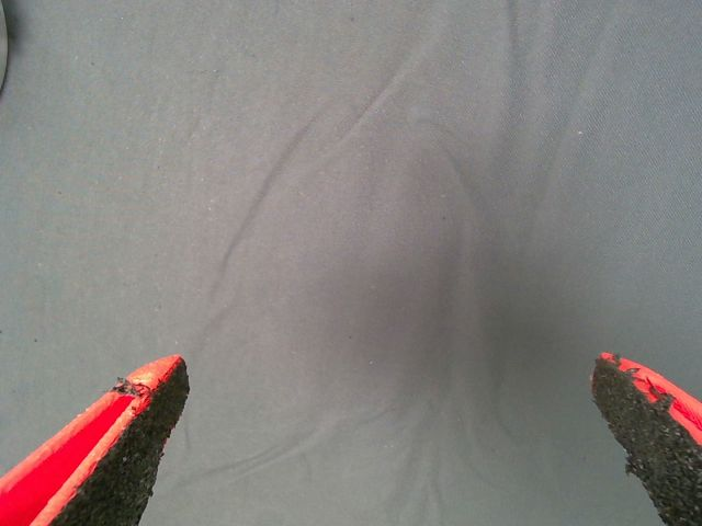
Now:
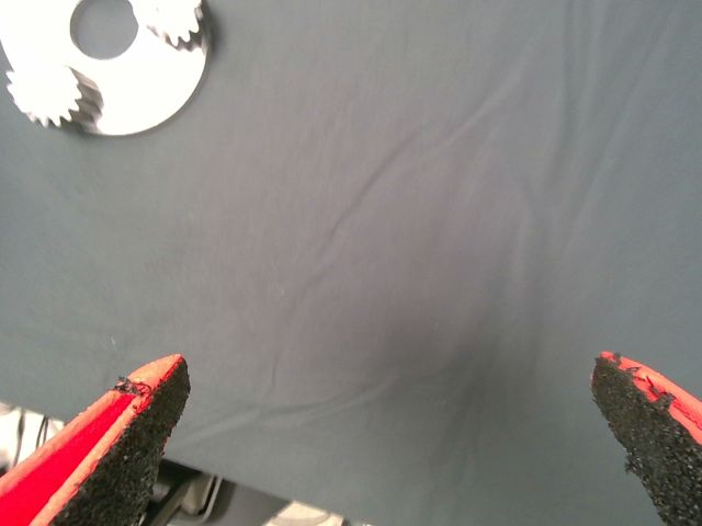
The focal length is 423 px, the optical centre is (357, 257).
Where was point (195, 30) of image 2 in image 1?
out of view
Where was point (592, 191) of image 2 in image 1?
[557, 170]
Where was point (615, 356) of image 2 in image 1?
on the gripper
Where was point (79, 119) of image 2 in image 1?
out of view
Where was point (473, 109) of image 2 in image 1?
[385, 77]
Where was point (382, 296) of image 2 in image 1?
[300, 333]
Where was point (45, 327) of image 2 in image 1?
out of view
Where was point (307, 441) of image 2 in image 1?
[241, 500]
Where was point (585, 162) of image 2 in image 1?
[545, 133]
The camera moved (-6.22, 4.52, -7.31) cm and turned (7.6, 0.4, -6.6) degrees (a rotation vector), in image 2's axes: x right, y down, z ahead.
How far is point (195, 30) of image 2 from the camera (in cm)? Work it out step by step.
Match in image 1: out of view, so can't triangulate
Depth ≈ 28.4 cm
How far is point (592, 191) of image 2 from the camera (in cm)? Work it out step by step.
Match in image 1: (557, 170)
Lens distortion: small
With the camera's turn undone = (557, 170) rotated by (-7.6, -0.4, 6.6) degrees = (556, 250)
Shift in y = 250 - 191 = 59 px
Pixels from centre = 250 - 257 = -7 px
Depth = (focal length × move down - pixels from centre × move ahead) / shift = (423 × 4.52 - (-7) × (-7.31)) / 59 = (1911.96 - 51.17) / 59 = 1860.79 / 59 = 31.5 cm
